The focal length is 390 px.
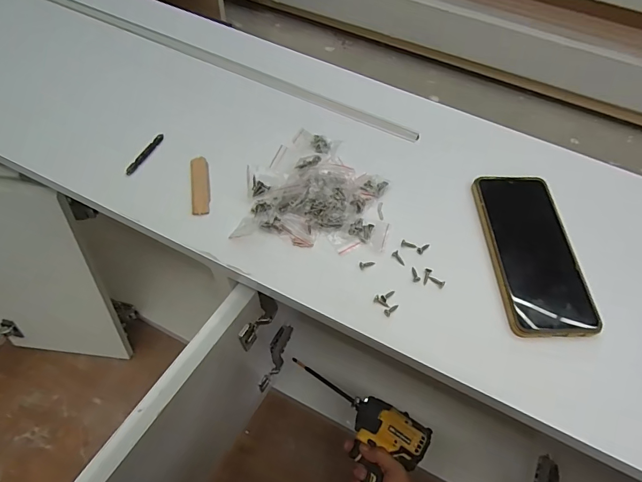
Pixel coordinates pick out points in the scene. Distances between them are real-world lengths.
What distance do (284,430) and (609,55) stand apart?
63.26 inches

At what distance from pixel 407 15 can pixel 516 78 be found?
500 mm

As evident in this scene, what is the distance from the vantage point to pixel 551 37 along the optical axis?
1.45 meters

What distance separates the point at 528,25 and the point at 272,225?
1.56 m

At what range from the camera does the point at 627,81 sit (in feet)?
4.53

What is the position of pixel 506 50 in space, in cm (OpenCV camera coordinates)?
(72.4, -74.1, 153.6)

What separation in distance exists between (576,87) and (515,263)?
4.833 ft

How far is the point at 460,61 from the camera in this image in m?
1.62

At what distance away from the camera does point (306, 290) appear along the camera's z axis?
0.36 meters

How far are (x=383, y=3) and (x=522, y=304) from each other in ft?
5.16

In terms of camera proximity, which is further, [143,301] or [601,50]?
[601,50]

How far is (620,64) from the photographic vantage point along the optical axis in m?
1.37

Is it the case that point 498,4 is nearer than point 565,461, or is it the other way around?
point 565,461

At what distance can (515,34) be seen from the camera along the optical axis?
149.7 cm

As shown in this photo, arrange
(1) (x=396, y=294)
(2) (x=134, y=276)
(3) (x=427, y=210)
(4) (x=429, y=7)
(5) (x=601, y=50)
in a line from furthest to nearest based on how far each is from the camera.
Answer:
(4) (x=429, y=7) > (5) (x=601, y=50) > (2) (x=134, y=276) > (3) (x=427, y=210) > (1) (x=396, y=294)

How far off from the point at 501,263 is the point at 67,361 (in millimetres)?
898

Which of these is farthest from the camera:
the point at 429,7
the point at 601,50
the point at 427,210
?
the point at 429,7

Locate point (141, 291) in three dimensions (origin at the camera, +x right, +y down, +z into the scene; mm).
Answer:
(-379, 106, 833)

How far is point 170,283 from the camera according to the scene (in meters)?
0.87

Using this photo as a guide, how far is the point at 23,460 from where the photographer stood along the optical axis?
75.8 cm

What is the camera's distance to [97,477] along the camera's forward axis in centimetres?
32.2

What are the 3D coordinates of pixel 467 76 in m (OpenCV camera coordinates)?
(0.611, -0.685, 1.641)

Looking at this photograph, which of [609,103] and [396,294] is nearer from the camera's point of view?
[396,294]
